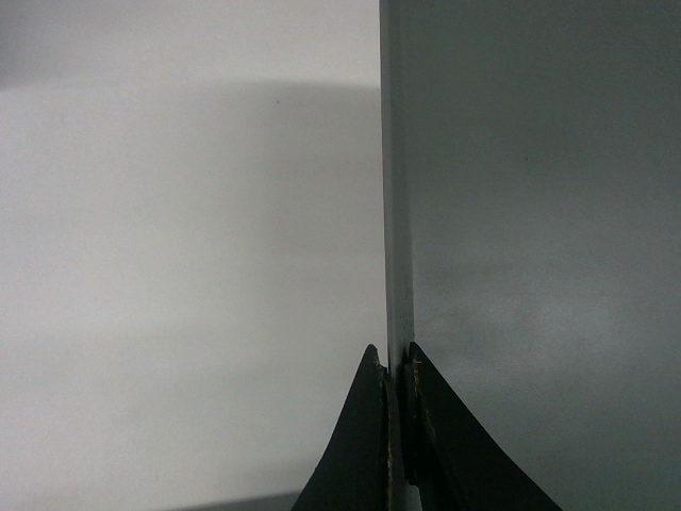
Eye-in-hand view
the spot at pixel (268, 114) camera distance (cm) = 27.9
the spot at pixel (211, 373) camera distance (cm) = 22.6
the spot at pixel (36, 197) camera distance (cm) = 24.3
